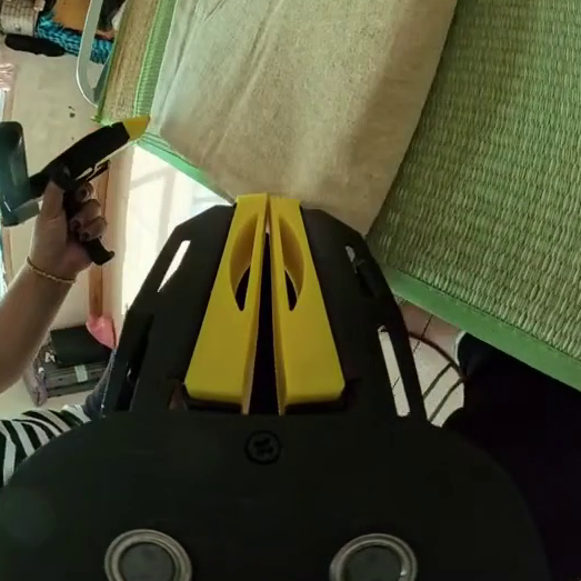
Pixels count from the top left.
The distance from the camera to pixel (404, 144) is 6 inches.
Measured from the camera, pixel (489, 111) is 5 inches away.
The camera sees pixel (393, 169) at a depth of 6 inches.
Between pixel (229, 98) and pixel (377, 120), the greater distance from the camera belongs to pixel (229, 98).
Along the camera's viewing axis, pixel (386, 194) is 6 inches out.
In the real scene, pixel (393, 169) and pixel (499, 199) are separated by 2 inches, point to point.
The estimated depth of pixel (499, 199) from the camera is 5 inches.
